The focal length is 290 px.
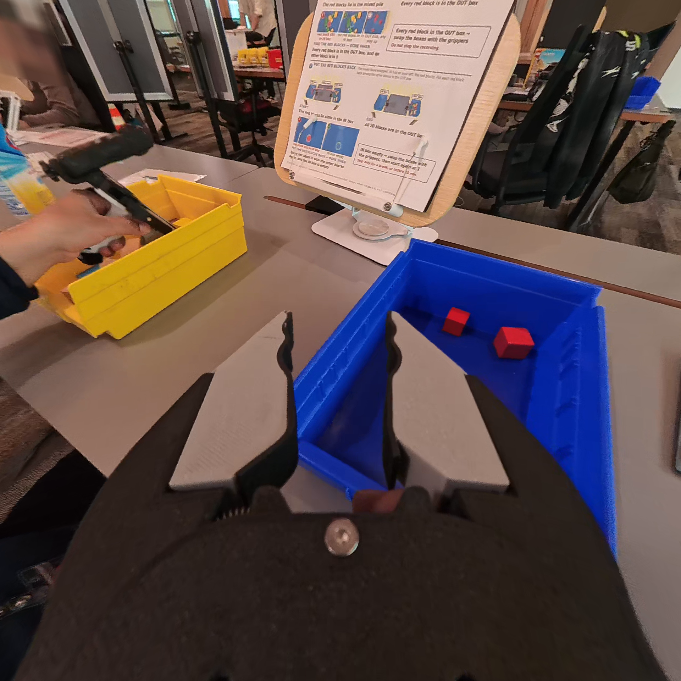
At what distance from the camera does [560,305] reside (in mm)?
331

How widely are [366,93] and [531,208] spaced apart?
2.532m

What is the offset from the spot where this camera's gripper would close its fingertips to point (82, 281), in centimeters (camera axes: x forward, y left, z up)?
(17.4, 29.5, 5.4)

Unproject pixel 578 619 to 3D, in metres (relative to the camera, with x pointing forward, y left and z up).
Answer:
(0.041, -0.034, -0.040)

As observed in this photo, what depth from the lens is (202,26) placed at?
87.0 cm

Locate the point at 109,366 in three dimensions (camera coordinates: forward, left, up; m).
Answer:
(0.371, 0.300, -0.033)

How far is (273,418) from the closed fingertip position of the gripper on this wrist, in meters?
0.086

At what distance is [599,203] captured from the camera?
1799mm

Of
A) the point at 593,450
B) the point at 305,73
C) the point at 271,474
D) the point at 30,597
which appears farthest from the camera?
the point at 305,73

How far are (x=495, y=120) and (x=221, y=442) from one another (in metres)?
2.814

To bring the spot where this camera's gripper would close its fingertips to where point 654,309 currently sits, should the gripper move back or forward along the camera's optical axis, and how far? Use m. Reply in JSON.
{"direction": "forward", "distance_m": 0.271}

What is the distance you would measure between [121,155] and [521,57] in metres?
2.857

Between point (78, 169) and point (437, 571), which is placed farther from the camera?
point (78, 169)

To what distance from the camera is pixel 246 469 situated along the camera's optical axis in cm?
6.4

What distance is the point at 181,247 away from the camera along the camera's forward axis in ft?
1.376

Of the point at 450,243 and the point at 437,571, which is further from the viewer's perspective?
the point at 450,243

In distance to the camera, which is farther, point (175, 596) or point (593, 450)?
point (593, 450)

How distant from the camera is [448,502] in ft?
0.209

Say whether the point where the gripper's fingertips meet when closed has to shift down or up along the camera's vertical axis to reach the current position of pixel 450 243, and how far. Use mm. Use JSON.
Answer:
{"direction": "up", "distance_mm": 176}

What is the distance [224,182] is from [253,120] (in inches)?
95.49

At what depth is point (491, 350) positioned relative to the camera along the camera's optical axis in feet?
1.232

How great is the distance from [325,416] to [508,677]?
26.4 centimetres

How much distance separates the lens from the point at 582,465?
0.658 ft

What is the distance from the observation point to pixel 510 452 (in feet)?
0.225

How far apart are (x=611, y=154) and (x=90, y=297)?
277.0cm

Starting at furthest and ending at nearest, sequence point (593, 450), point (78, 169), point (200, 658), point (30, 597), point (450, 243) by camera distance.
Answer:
point (450, 243) > point (78, 169) > point (30, 597) > point (593, 450) > point (200, 658)

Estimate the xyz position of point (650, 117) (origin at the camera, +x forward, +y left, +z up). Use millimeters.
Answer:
(1455, -1578, 1135)
